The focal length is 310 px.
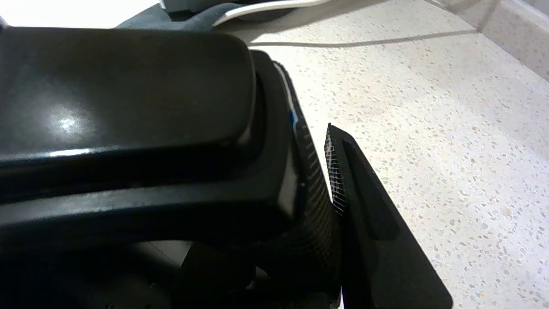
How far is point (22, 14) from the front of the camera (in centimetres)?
41.2

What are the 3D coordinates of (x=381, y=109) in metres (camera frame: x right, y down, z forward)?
(0.116, -0.049, 0.341)

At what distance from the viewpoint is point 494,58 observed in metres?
0.38

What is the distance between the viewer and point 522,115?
13.00 inches

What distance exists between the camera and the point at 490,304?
22.7 centimetres

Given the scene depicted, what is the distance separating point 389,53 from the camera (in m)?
0.39

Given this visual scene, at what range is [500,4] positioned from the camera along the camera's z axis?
0.38 meters

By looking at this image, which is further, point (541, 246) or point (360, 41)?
point (360, 41)

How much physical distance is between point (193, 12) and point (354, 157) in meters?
0.34

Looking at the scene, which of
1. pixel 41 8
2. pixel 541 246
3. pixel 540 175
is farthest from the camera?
pixel 41 8

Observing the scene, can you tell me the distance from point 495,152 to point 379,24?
8.79 inches

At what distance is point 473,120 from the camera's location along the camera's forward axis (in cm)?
32.9

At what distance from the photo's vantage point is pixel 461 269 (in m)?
0.24

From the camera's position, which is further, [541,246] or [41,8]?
[41,8]

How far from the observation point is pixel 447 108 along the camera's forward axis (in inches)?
13.38

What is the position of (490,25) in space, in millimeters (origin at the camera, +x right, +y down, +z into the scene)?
(274, -163, 396)

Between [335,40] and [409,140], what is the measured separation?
168 mm

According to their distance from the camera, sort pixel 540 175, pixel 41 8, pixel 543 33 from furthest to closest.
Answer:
pixel 41 8 → pixel 543 33 → pixel 540 175

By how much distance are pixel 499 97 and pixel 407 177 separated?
162mm

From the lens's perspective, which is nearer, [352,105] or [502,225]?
[502,225]

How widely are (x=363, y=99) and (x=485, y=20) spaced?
8.29 inches

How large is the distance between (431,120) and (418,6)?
0.22m

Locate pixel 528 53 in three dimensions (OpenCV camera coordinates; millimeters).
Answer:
(296, -118, 365)
